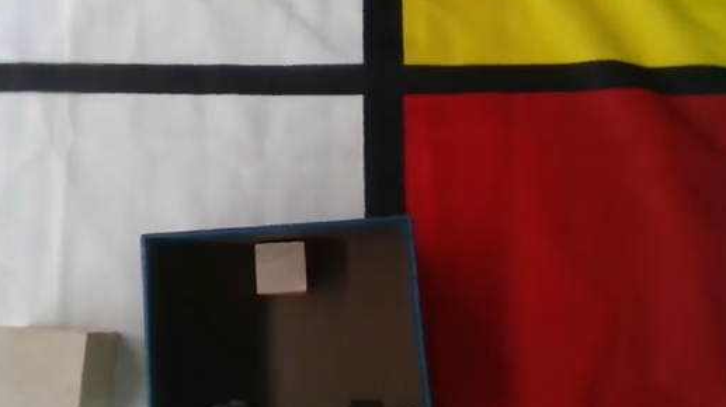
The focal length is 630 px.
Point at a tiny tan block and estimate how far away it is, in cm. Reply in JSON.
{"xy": [280, 254], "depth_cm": 37.3}
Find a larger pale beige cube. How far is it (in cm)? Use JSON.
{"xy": [42, 371], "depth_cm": 33.5}
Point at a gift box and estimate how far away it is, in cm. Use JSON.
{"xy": [270, 338], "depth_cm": 39.4}
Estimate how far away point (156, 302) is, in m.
0.34
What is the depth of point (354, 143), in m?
0.42
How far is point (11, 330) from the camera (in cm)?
33.8
